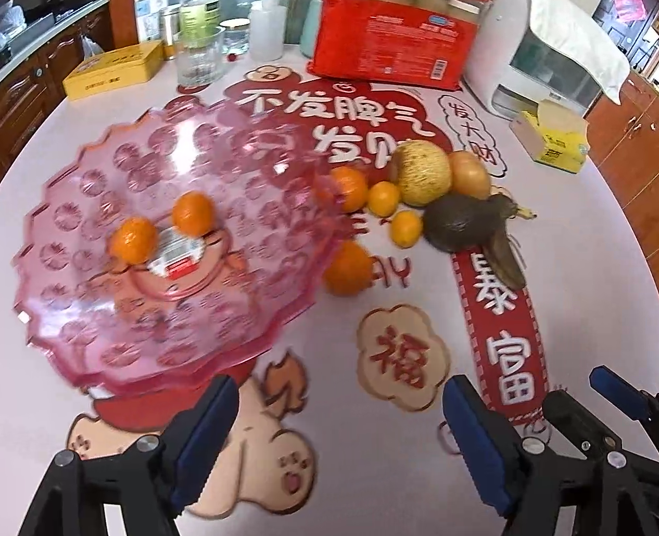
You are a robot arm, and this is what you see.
Depth difference? the yellow carton located at 555,144 vs. point 307,322. Measure in metres. Round it. -> 0.17
Compute the norm of the vector from point 532,517 to the yellow carton located at 555,144. Measure in metres. Round it. -> 0.59
whether the pink fruit dish located at 94,276 is farther from the viewer than the yellow tin located at 113,71 -> no
From the camera, how far is point 370,37, in metres? Round it. -> 0.40
